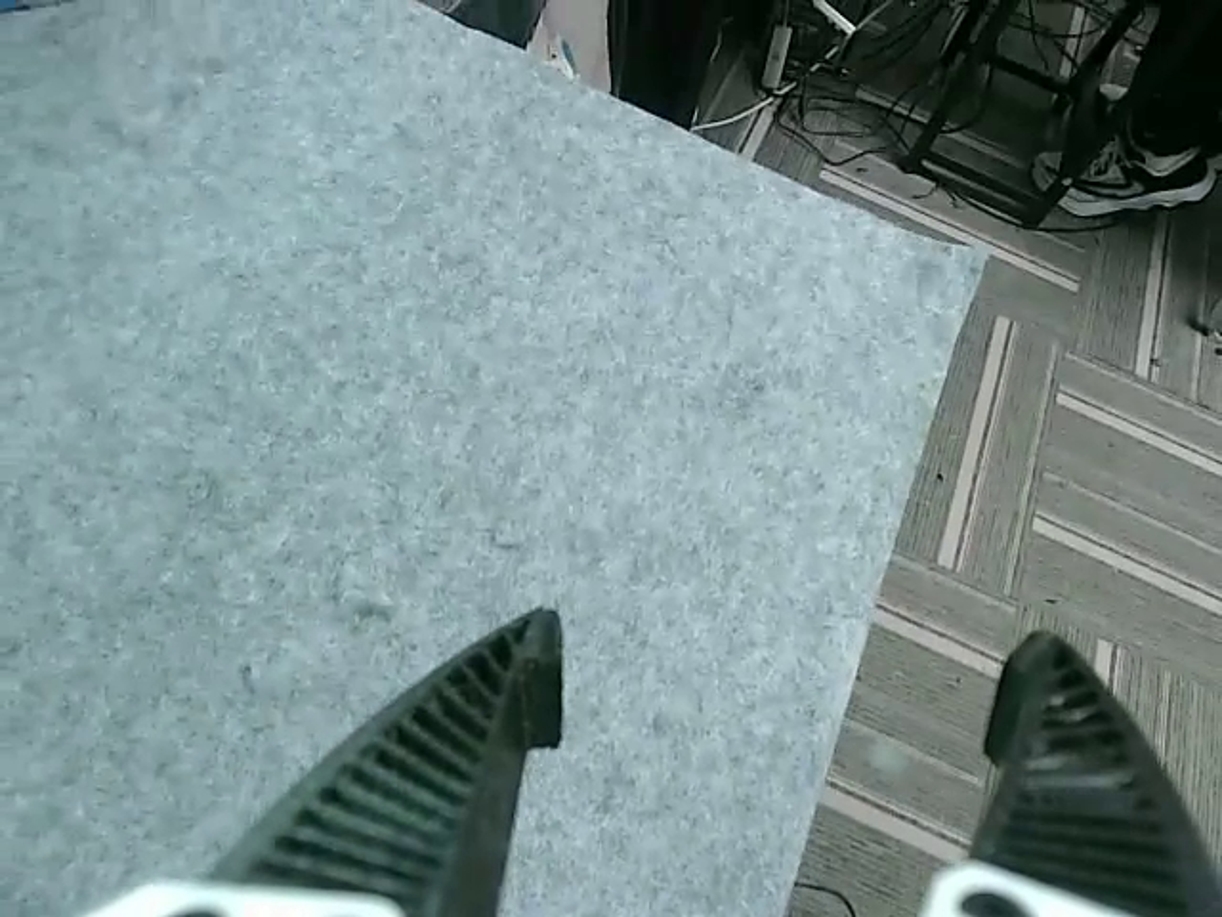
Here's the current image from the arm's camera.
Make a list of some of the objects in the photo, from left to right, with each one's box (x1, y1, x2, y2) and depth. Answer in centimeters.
1. black metal stand: [901, 0, 1222, 227]; 133.4 cm
2. black and white sneaker: [1033, 138, 1216, 218]; 148.1 cm

